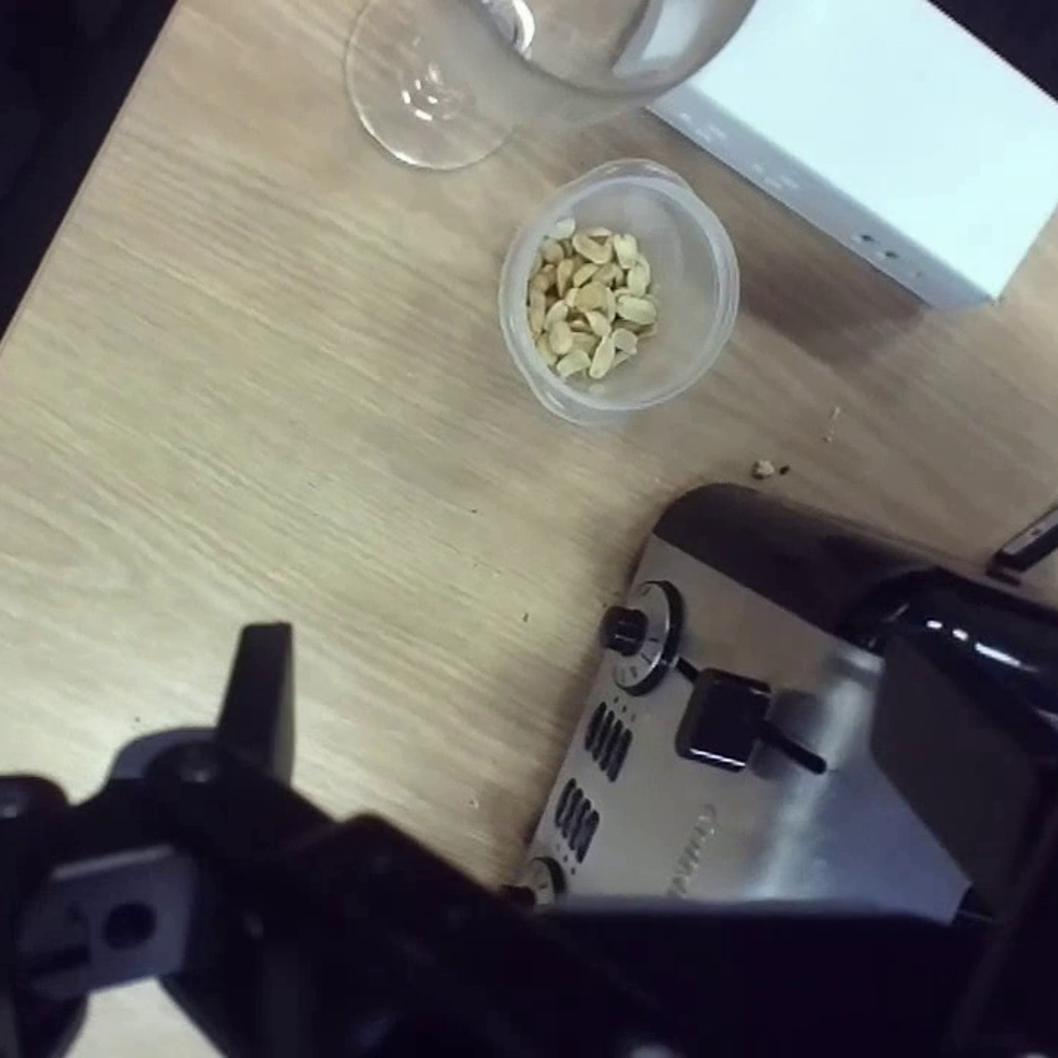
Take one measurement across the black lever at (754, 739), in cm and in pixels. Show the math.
Real size ≈ 3.0 cm
Edge pixels: (746, 768), (770, 687)
Apparent size = √((770 - 746)² + (768 - 687)²) = 84 px
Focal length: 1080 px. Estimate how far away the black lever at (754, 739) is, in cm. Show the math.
Depth = focal length × real size / apparent size = 1080 × 3.0 / 84 = 38.6 cm
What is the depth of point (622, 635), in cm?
46.7
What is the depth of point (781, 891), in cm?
36.9
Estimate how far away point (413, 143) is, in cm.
45.7
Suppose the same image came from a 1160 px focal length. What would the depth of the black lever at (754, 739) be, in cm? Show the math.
Depth = focal length × real size / apparent size = 1160 × 3.0 / 84 = 41.4 cm
